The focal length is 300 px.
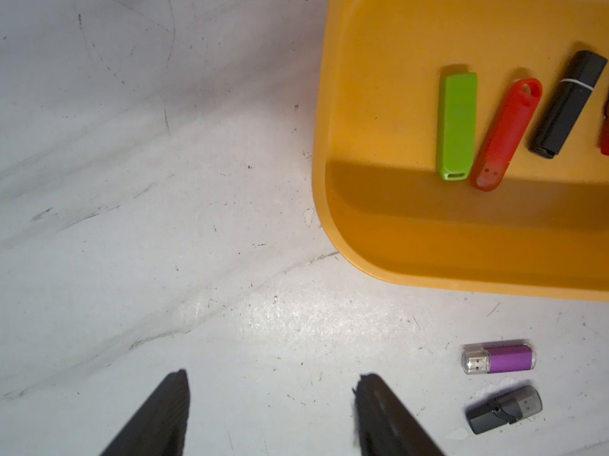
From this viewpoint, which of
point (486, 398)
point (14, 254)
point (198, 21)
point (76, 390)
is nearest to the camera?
point (198, 21)

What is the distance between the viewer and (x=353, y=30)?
18.0 centimetres

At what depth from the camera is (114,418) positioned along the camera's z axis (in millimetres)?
235

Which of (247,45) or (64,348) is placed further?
(64,348)

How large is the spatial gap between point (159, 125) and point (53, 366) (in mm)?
193

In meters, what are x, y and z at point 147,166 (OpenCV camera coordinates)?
(-0.103, -0.038, 0.191)

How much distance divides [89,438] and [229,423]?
0.114 m

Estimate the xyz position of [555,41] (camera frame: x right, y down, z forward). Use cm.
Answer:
(14.7, -10.4, 19.1)

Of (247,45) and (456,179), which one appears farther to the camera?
(456,179)

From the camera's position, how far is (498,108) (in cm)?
19.8

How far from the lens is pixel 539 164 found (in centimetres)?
20.9

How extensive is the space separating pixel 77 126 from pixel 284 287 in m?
0.169

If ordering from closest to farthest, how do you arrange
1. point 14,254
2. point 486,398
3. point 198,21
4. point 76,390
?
1. point 198,21
2. point 14,254
3. point 76,390
4. point 486,398

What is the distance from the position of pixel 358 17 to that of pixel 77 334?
0.913ft

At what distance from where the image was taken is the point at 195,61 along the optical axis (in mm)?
179

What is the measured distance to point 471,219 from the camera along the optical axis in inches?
8.42

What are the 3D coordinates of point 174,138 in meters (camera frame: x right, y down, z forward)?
(-0.084, -0.054, 0.188)

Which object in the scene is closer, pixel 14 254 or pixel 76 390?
pixel 14 254

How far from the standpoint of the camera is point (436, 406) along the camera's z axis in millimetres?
253

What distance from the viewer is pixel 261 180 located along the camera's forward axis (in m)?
0.200

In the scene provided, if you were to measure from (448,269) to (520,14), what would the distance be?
0.484 feet

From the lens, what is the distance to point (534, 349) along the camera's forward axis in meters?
0.246

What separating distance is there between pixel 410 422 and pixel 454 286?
0.299 ft
